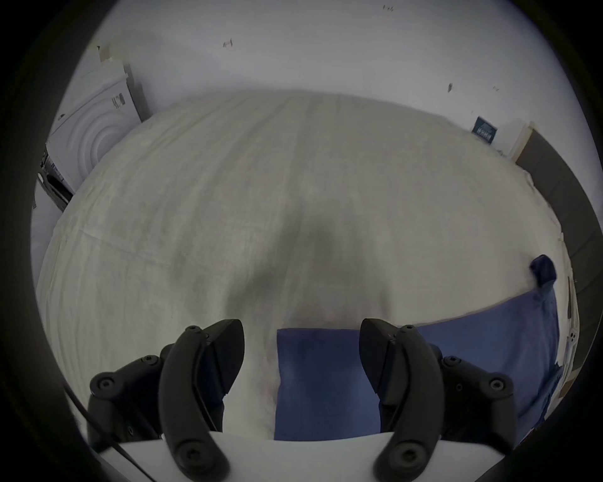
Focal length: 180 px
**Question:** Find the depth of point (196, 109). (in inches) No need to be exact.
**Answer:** 17in

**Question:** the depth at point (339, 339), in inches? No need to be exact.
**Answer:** 5in

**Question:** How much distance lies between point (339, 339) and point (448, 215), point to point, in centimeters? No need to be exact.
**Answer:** 21cm

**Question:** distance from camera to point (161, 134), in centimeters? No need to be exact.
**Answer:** 33cm

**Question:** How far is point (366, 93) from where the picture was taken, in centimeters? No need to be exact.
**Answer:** 55cm

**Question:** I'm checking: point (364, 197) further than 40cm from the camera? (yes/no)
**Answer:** no

